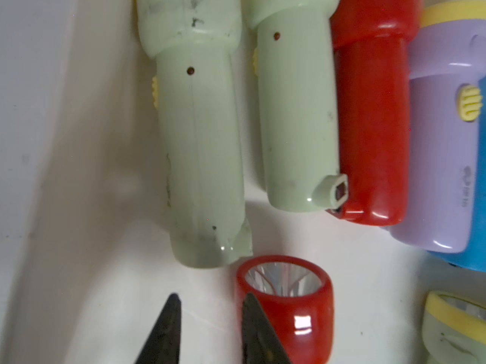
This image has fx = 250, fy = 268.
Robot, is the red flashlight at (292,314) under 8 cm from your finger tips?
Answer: Yes.
